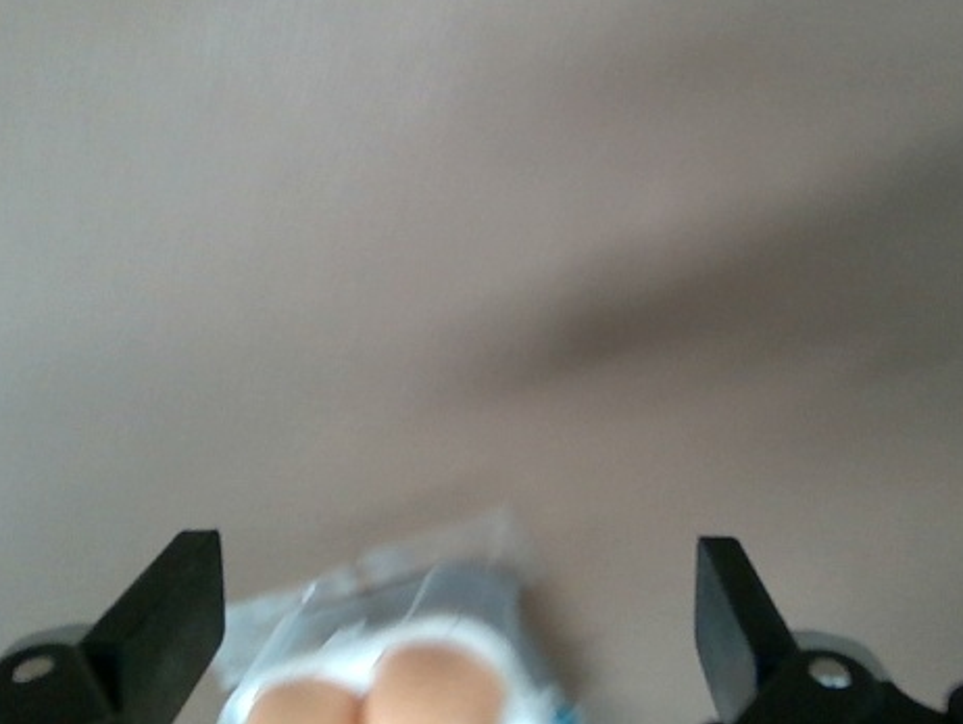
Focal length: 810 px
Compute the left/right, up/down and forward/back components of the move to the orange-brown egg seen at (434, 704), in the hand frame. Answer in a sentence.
Getting the fingertips onto the orange-brown egg seen at (434, 704) requires moving 14 millimetres to the left, 81 millimetres down and 66 millimetres forward.
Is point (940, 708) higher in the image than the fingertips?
No.
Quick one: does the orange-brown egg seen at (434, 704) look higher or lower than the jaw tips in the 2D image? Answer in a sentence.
The orange-brown egg seen at (434, 704) is lower in the 2D image.
